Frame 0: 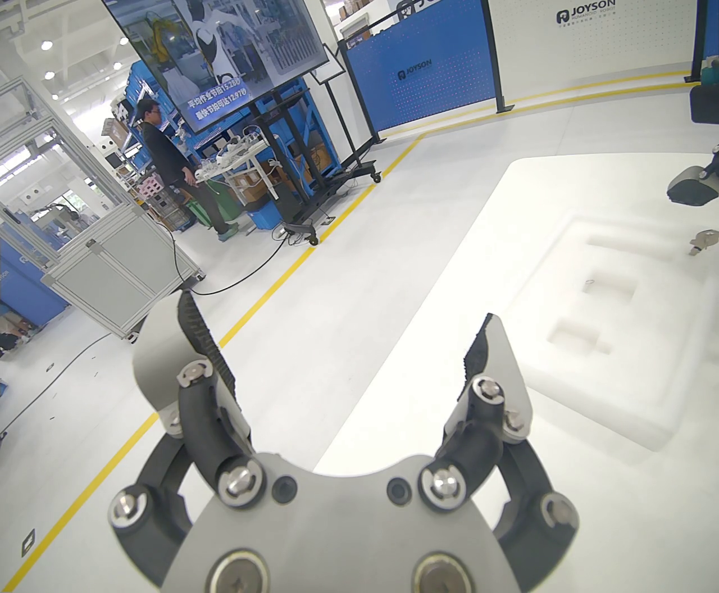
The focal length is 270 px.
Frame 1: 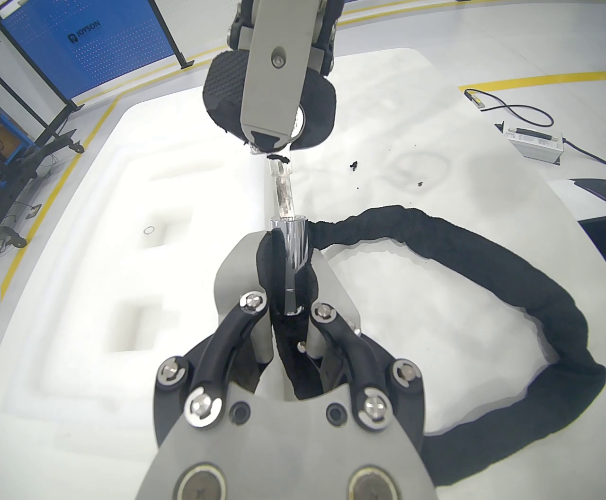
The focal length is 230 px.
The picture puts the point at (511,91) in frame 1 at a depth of 117.8 centimetres.
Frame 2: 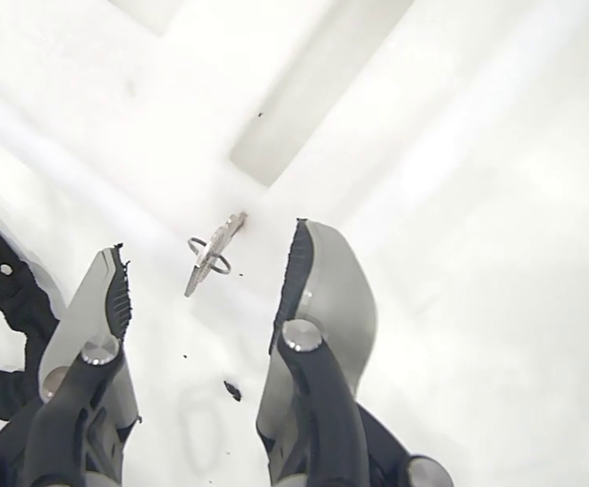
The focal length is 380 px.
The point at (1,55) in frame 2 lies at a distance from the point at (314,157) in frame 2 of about 14.5 centimetres.
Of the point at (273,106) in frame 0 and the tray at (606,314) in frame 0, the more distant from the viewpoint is the point at (273,106) in frame 0.
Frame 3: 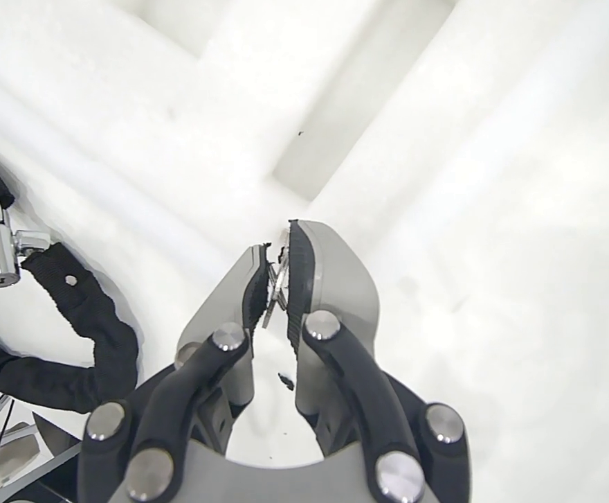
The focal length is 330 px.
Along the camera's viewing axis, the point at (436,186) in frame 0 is 205.6 centimetres out.
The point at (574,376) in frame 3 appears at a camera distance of 18.5 centimetres.
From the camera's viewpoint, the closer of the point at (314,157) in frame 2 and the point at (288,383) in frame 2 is the point at (288,383) in frame 2.
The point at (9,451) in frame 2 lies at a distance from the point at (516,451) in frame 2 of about 24.9 centimetres.
